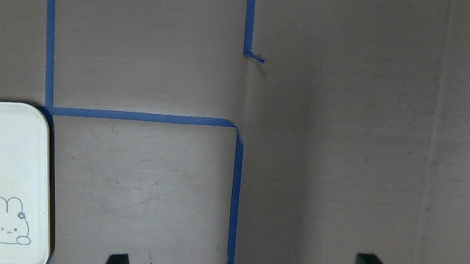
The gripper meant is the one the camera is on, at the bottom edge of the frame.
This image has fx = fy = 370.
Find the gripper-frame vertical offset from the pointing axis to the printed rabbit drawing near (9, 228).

Down 108 mm.

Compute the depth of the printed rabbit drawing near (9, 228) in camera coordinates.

About 479 mm.

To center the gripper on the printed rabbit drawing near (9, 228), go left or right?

Left.

